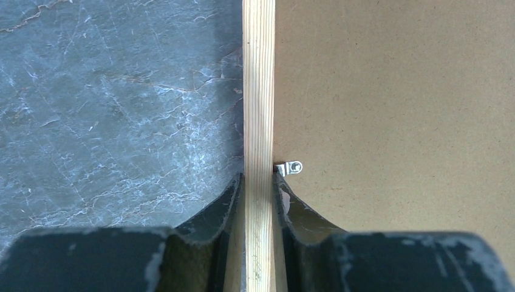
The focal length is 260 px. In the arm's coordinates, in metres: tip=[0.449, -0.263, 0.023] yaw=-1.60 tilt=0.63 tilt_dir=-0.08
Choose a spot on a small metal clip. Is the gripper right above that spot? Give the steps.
Small metal clip: pixel (290, 167)
Going straight down, the gripper lands at: (258, 179)
Error right in the image: about 0.019 m
Error up in the image: about 0.004 m
Image right, in the arm's axes = (cos(yaw), sin(yaw)) = (cos(-1.60), sin(-1.60)) = (-0.029, -1.000)
Image up, in the arm's axes = (-sin(yaw), cos(yaw)) = (1.000, -0.029)
Move = error right * image right + error up * image up = 0.019 * (-0.029, -1.000) + 0.004 * (1.000, -0.029) = (0.003, -0.019) m
Target = tip + move = (0.449, -0.263) + (0.003, -0.019) = (0.452, -0.282) m
Distance to move = sqrt(0.003^2 + (-0.019)^2) = 0.019 m
Lined up (within 0.02 m)? 0.019 < 0.02, so yes
